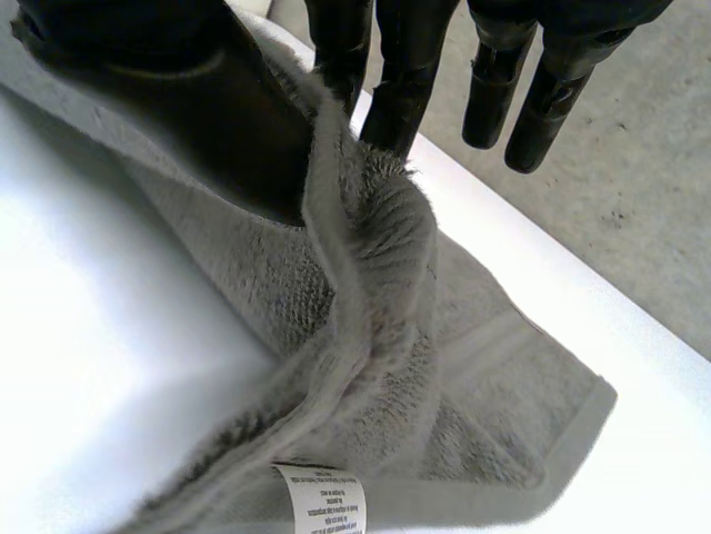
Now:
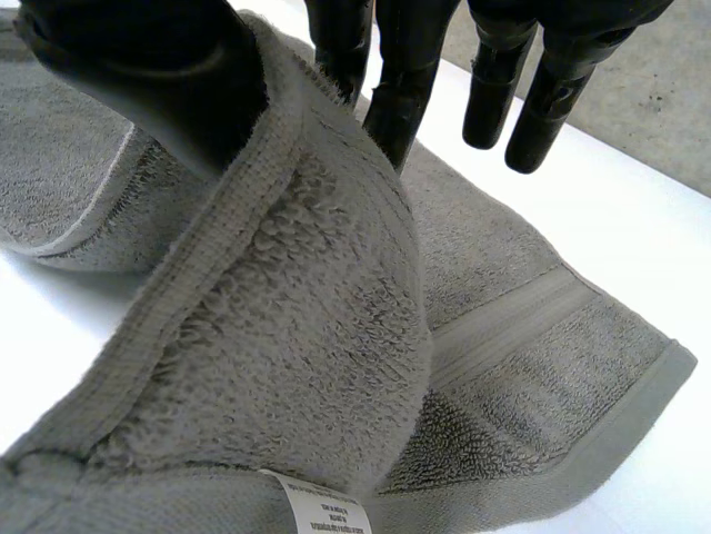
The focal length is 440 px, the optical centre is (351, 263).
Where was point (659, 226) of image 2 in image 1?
[617, 347]
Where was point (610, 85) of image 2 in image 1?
[577, 194]
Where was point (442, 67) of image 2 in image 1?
[418, 141]
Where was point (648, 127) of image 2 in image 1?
[608, 241]
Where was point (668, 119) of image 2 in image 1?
[627, 238]
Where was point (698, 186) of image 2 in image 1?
[647, 307]
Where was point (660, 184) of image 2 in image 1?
[615, 299]
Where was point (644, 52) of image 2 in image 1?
[612, 171]
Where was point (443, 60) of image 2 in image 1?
[419, 135]
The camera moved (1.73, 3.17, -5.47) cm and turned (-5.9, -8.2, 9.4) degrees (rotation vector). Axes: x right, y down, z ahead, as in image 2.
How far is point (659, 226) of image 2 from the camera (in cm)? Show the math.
Same point in image 1: (617, 347)
Lens distortion: small
With the camera's turn undone = (617, 347) rotated by (5.9, 8.2, -9.4) degrees = (716, 253)
Disparity in x = 716 − 659 = 57 px
Pixels from centre = 716 − 351 = 365 px
Depth = (focal length × move right − pixels from centre × move ahead) ÷ disparity = (440 × 1.73 − 365 × (-5.47)) ÷ 57 = (761.2 − (-1996.55)) ÷ 57 = 2757.75 ÷ 57 = 48.4 cm
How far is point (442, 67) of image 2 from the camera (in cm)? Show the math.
Same point in image 1: (418, 141)
Lens distortion: small
With the camera's turn undone = (418, 141) rotated by (5.9, 8.2, -9.4) degrees = (461, 71)
Disparity in x = 461 − 442 = 19 px
Pixels from centre = 461 − 351 = 110 px
Depth = (focal length × move right − pixels from centre × move ahead) ÷ disparity = (440 × 1.73 − 110 × (-5.47)) ÷ 19 = (761.2 − (-601.7)) ÷ 19 = 1362.9 ÷ 19 = 71.7 cm
